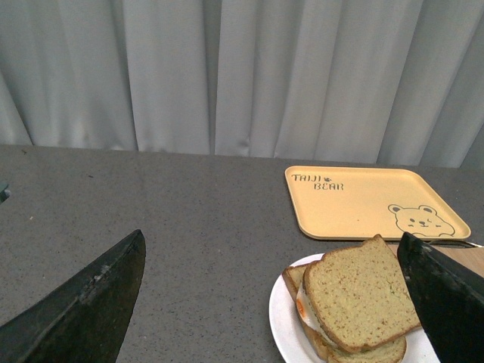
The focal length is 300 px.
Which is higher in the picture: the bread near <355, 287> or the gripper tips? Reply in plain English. In the picture, the gripper tips appear higher than the bread near <355, 287>.
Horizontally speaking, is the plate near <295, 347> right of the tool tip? yes
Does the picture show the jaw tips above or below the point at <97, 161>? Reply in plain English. The jaw tips appear below the point at <97, 161> in the picture.
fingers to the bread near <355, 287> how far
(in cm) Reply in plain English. It measures 28.6cm.
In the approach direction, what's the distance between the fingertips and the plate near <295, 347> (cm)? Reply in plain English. The plate near <295, 347>: 11.7cm.
